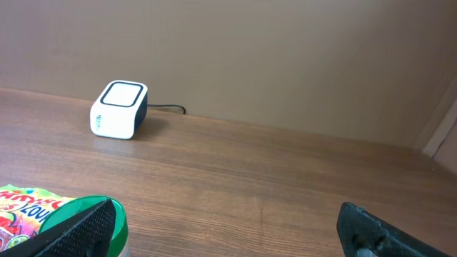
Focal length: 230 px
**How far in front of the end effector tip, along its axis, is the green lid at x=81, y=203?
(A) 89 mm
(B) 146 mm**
(A) 89 mm

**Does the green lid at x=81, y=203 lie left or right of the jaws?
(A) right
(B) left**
(B) left

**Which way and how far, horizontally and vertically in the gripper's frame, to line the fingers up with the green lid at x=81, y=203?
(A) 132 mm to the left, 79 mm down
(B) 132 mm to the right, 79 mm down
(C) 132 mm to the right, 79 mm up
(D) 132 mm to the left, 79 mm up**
(A) 132 mm to the left, 79 mm down

